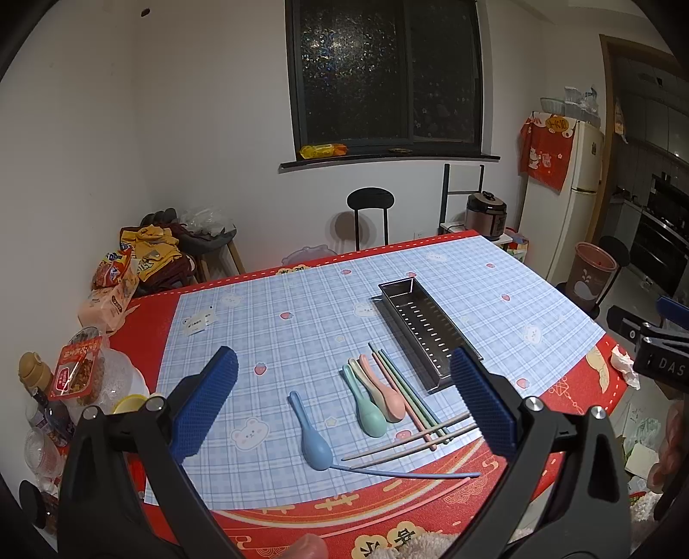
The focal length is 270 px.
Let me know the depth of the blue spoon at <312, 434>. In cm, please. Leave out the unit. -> 34.6
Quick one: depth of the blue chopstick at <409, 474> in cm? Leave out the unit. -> 29.4
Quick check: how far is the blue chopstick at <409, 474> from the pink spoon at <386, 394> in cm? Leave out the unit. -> 14.3
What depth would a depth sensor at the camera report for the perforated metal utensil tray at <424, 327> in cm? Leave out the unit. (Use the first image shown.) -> 55.0
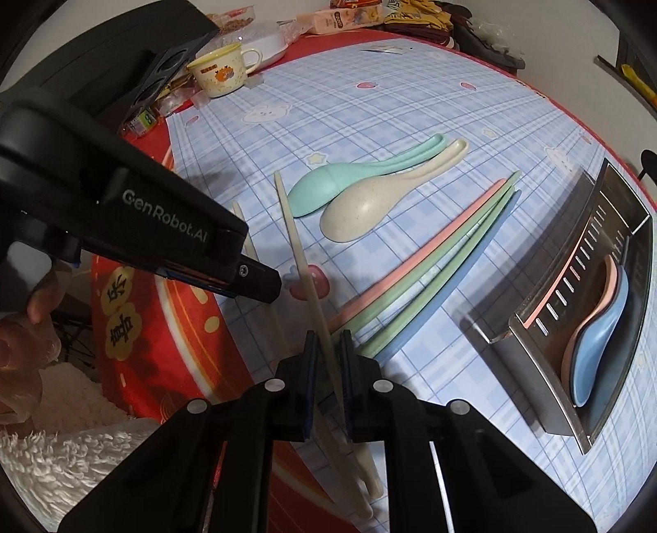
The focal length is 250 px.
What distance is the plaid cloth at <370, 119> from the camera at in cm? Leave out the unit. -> 22.6
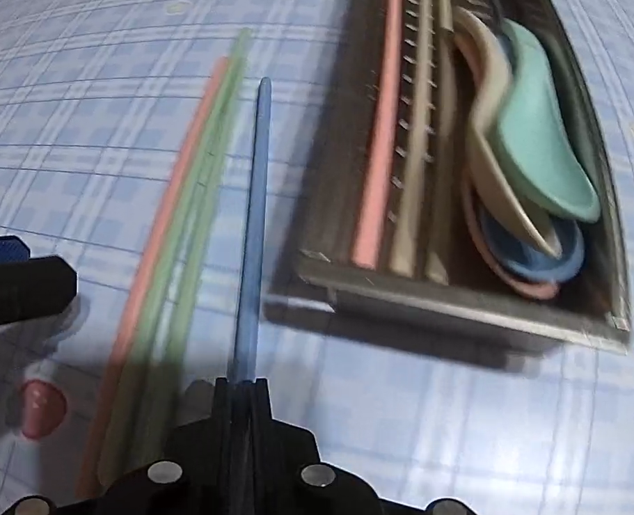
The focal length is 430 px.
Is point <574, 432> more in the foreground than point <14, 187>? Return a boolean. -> true
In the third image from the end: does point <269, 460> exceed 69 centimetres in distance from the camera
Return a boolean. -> false
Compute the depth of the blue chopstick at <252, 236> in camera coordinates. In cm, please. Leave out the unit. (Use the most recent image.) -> 15.6
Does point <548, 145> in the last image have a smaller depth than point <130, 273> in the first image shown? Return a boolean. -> true
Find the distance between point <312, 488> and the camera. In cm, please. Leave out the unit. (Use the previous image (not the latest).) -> 10.0
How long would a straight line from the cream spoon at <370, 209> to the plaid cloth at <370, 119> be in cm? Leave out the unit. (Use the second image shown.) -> 14.1
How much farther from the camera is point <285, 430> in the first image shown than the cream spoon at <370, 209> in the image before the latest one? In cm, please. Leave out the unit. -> 21.3
